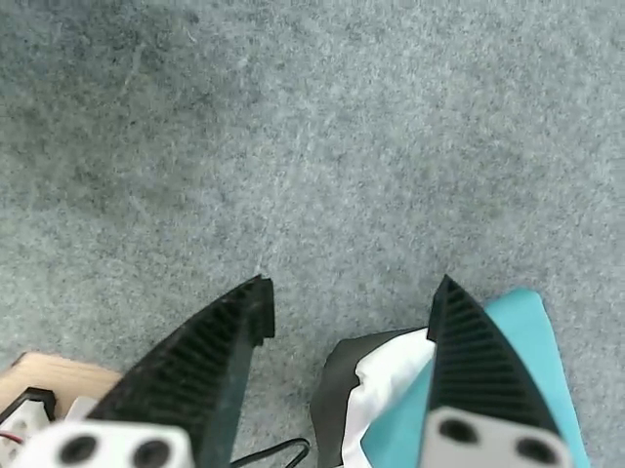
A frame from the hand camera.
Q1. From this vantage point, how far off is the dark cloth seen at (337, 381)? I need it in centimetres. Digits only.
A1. 28.5

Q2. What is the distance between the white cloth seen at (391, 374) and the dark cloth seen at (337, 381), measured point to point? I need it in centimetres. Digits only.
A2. 3.8

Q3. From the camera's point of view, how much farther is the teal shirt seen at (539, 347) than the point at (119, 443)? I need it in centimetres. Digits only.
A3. 19.9

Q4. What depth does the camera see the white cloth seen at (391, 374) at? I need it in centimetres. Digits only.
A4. 26.6

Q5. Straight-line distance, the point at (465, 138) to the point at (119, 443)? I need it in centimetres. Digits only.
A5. 27.7

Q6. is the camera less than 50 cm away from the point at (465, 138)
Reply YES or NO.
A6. YES.

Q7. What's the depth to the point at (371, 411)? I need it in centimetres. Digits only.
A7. 26.5

